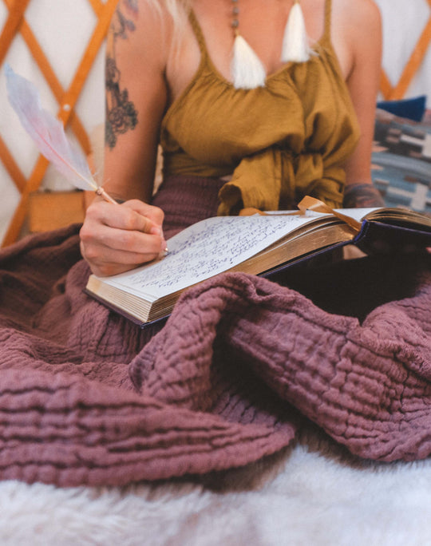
the book page at pixel (206, 253) measured length (centimeters) ... 23.3
object width the white tassel at pixel (246, 66) (centimeters) ... 4.4
the white tassel at pixel (246, 66) longest visible dimension (centimeters) ... 8.0
the feather quill pen camera distance (centimeters) ... 76.5
the bookmark ribbon at pixel (310, 207) or the white tassel at pixel (246, 66) farther away ... white tassel
width of the feather quill pen (centimeters) ... 4.0
estimated depth of the book page at pixel (206, 253) (centimeters) ... 63.7
